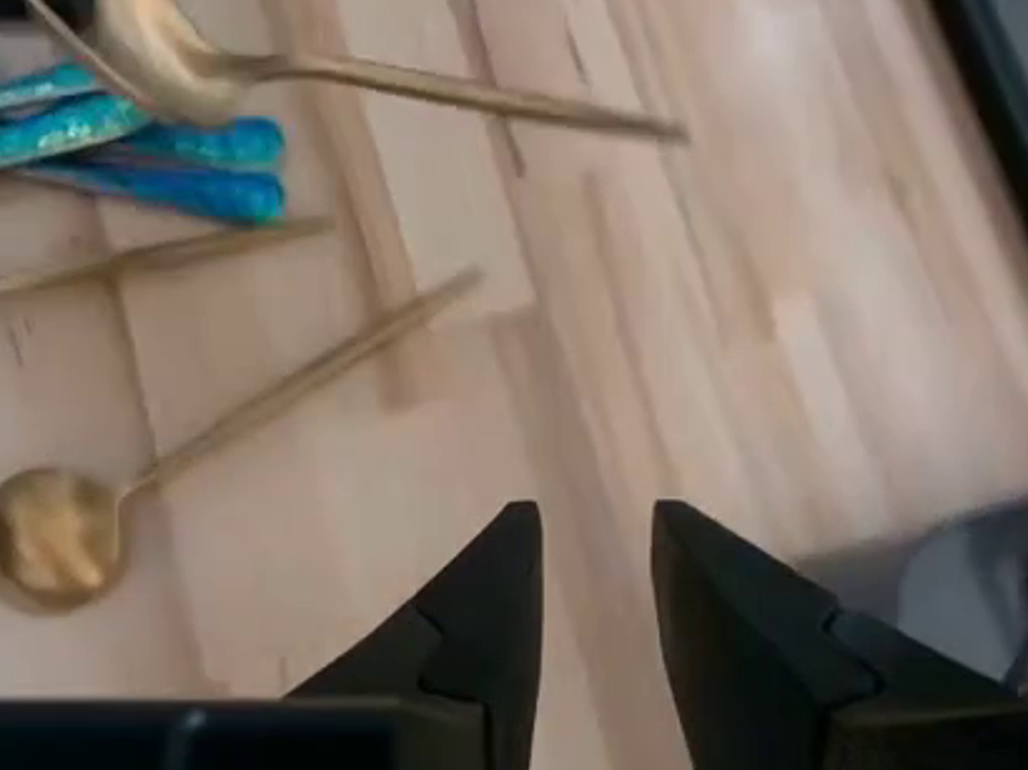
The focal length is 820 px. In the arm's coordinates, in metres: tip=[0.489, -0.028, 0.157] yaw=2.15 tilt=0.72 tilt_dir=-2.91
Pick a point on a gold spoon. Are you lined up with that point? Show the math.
Gold spoon: at (48, 537)
Where the gripper would land if it went straight down: (419, 599)
Gap right in the image ≈ -0.106 m
Gap up in the image ≈ 0.014 m
Image right, in the arm's axes = (cos(yaw), sin(yaw)) = (cos(2.15), sin(2.15)) = (-0.547, 0.837)
Image up, in the arm's axes = (-sin(yaw), cos(yaw)) = (-0.837, -0.547)
Move = gap right · image right + gap up · image up = -0.106 · (-0.547, 0.837) + 0.014 · (-0.837, -0.547) = (0.046, -0.096) m
Goal = tip + move = (0.489, -0.028) + (0.046, -0.096) = (0.535, -0.124) m
Distance to move = √(0.046² + (-0.096)²) = 0.106 m
Lined up (within 0.02 m)? 0.106 ≥ 0.02, so no
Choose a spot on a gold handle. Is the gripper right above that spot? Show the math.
Gold handle: at (166, 257)
Where the gripper would land if it went straight down: (419, 599)
Gap right in the image ≈ -0.087 m
Gap up in the image ≈ 0.103 m
Image right, in the arm's axes = (cos(yaw), sin(yaw)) = (cos(2.15), sin(2.15)) = (-0.547, 0.837)
Image up, in the arm's axes = (-sin(yaw), cos(yaw)) = (-0.837, -0.547)
Move = gap right · image right + gap up · image up = -0.087 · (-0.547, 0.837) + 0.103 · (-0.837, -0.547) = (-0.039, -0.129) m
Goal = tip + move = (0.489, -0.028) + (-0.039, -0.129) = (0.450, -0.157) m
Distance to move = √((-0.039)² + (-0.129)²) = 0.135 m
Lined up (within 0.02 m)? 0.135 ≥ 0.02, so no
